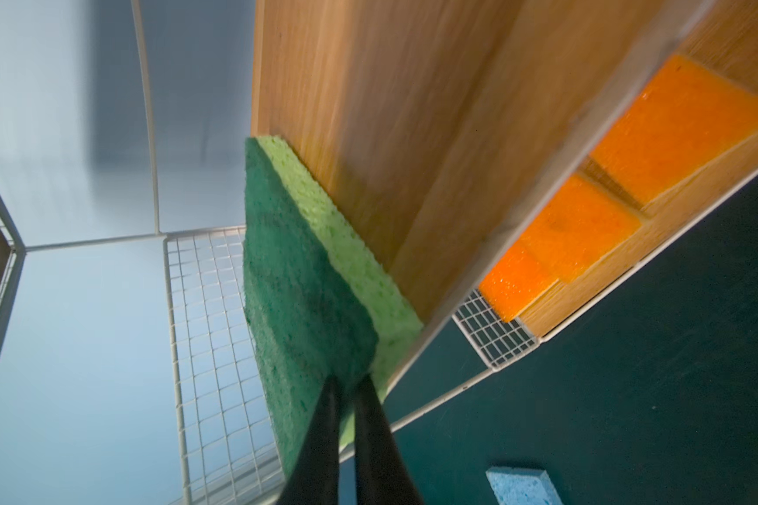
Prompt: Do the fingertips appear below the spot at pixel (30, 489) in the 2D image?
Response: No.

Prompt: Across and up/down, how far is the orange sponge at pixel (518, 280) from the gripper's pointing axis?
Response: 16.8 cm to the right, 7.9 cm down.

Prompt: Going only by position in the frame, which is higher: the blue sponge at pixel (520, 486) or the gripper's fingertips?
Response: The gripper's fingertips.

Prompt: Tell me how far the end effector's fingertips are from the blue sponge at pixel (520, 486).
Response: 37.2 cm.

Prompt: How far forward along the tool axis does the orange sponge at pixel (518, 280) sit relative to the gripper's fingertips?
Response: 16.8 cm.

